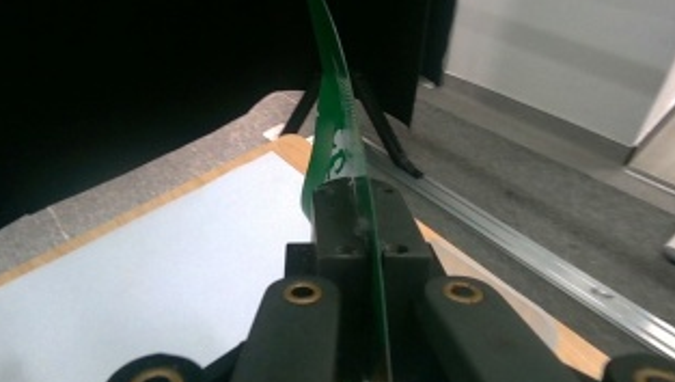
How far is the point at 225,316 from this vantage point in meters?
0.456

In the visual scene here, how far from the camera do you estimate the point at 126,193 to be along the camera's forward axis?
1481mm

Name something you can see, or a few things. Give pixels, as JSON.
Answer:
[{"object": "packet", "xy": [333, 126]}]

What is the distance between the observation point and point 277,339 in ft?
0.200

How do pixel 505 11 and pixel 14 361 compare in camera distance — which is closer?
pixel 14 361

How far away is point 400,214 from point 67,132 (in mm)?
1209

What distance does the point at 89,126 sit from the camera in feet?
3.692

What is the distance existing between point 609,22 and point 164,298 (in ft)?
4.986

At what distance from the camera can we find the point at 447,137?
1755 mm

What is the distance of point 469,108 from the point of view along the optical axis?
1.878m

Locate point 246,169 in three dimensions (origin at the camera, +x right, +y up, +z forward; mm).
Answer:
(-121, 29, 621)

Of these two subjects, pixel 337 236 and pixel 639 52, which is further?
pixel 639 52

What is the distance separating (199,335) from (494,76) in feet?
5.510

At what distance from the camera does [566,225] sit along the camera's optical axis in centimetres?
142.7

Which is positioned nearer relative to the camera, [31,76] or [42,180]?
[31,76]

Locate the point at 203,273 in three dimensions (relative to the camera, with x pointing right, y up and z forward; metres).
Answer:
(-0.144, -0.088, 0.496)

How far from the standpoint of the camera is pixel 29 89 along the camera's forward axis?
97.0cm

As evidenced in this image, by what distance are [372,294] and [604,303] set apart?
1360 millimetres
